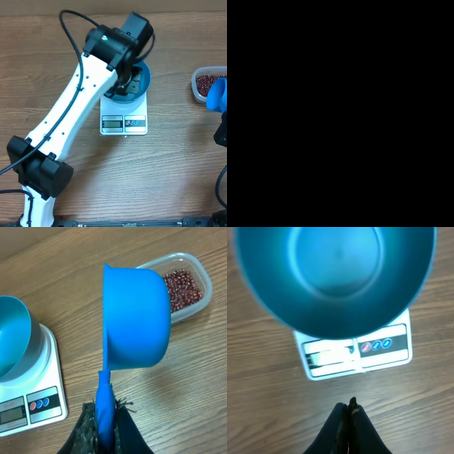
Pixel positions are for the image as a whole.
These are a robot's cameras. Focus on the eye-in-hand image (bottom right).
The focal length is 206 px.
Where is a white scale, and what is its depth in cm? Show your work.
Location: (357, 353)
Opposite edges: (301, 357), (410, 335)
Apparent size = sqrt((410 - 301)**2 + (357 - 335)**2) = 111 px
Real size ~ 15.1 cm
Distance = focal length * real size / apparent size = 206 * 15.1 / 111 = 28.0 cm
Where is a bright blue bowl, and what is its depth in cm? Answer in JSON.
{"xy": [335, 278], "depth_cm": 24.2}
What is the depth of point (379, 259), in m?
0.24
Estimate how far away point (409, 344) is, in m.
0.28
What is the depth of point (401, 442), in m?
0.35
